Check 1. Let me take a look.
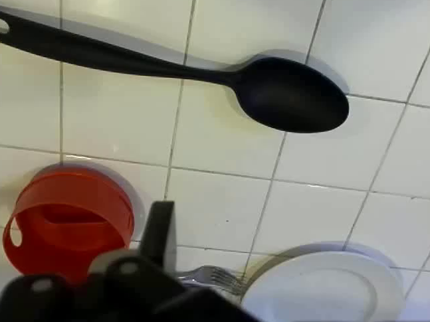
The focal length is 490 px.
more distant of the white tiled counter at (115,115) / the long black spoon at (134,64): the white tiled counter
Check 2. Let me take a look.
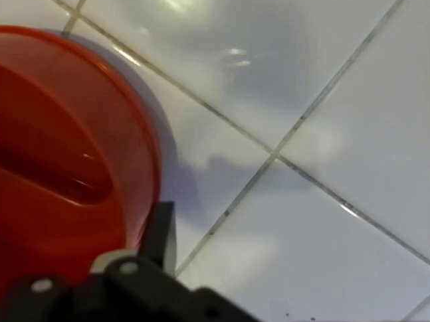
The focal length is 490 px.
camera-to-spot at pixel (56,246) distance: 24.6 centimeters
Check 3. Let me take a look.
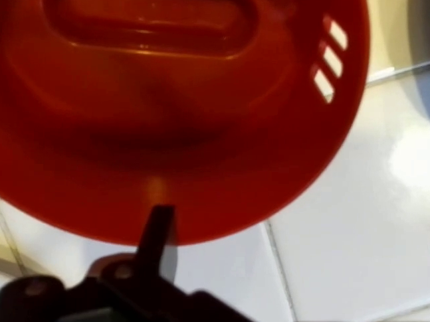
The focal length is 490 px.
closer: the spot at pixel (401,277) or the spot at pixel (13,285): the spot at pixel (13,285)
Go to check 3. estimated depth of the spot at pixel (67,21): 19.4 centimeters
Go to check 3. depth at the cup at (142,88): 20.2 centimeters
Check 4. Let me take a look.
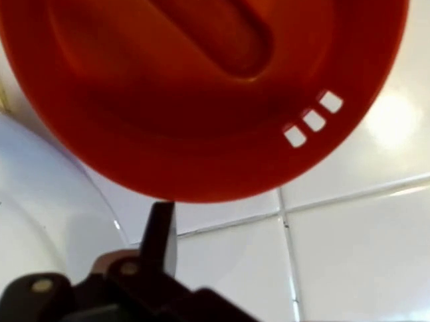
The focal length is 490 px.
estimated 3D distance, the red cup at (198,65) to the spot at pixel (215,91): 1.3 centimeters
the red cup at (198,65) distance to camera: 20.9 centimeters
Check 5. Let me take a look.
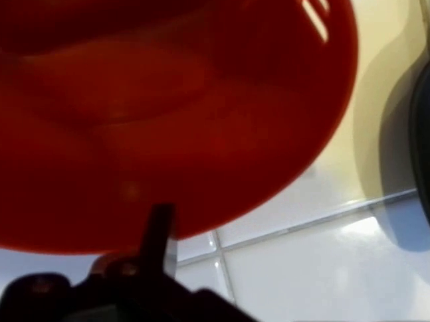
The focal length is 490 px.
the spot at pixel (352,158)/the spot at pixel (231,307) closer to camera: the spot at pixel (231,307)
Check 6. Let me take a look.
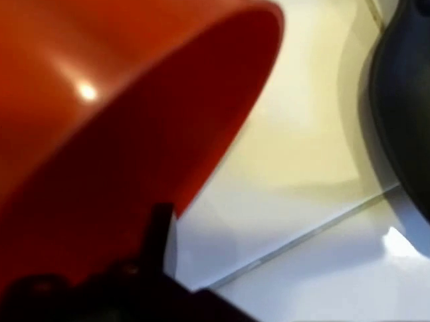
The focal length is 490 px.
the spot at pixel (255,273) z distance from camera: 18.0 centimeters
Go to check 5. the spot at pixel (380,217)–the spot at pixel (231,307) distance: 14.4 centimeters
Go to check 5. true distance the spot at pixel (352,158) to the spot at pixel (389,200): 2.7 centimeters
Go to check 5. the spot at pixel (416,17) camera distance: 20.7 centimeters
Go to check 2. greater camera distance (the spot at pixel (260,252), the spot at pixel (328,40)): the spot at pixel (260,252)
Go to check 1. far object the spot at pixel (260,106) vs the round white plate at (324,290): the round white plate at (324,290)
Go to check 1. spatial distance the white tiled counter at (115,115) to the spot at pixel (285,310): 34.7 centimeters
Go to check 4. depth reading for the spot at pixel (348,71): 19.5 centimeters
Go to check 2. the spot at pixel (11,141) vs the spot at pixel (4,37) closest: the spot at pixel (4,37)
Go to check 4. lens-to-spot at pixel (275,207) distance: 24.1 centimeters
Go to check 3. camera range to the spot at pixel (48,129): 20.1 centimeters
